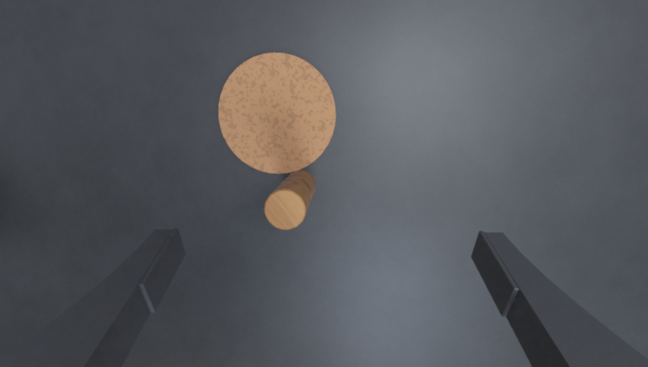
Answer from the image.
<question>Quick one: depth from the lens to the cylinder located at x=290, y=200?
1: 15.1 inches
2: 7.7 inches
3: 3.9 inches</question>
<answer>2</answer>
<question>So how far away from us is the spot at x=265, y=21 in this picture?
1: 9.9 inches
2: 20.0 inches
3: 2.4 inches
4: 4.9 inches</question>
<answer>1</answer>
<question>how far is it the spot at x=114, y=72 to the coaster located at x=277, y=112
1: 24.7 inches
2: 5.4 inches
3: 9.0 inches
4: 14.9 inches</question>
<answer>2</answer>
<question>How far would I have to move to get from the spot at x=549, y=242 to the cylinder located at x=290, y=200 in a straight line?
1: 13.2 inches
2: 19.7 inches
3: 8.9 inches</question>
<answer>3</answer>
